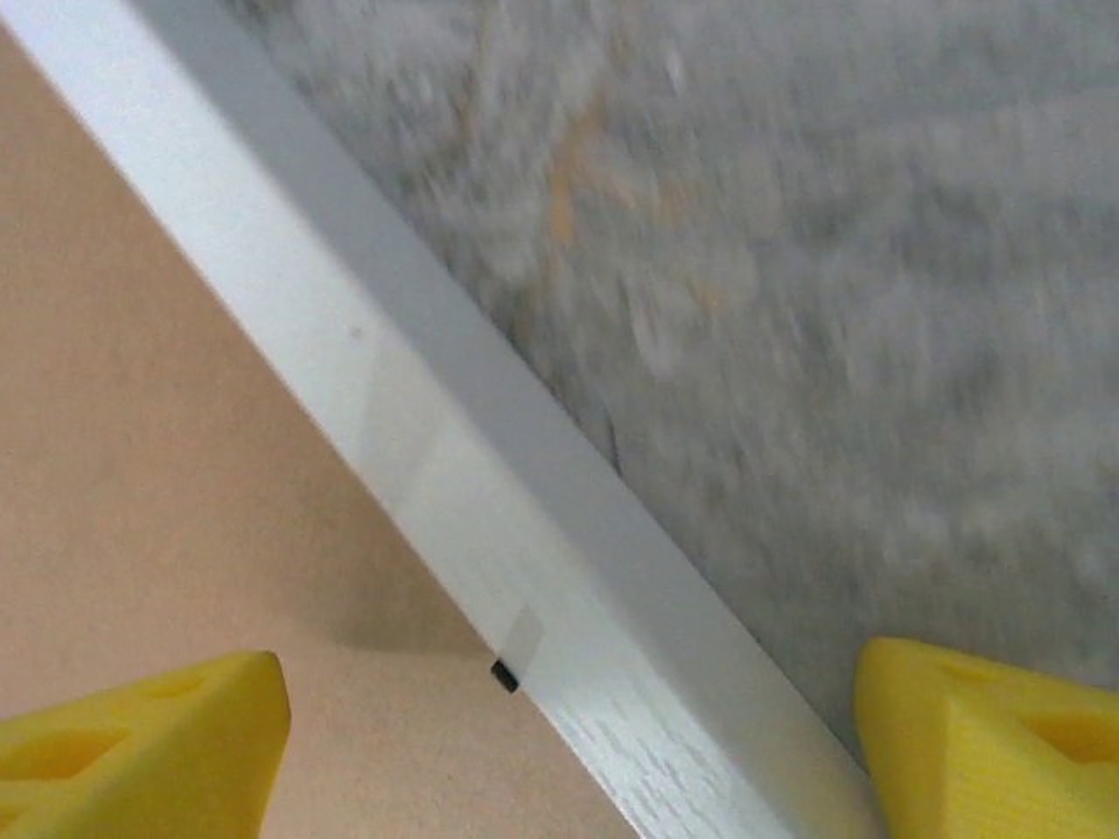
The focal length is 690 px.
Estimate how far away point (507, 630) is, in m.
0.09
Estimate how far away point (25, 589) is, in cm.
16.5
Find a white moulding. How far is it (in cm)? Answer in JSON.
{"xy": [693, 733], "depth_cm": 8.3}
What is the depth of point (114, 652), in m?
0.16
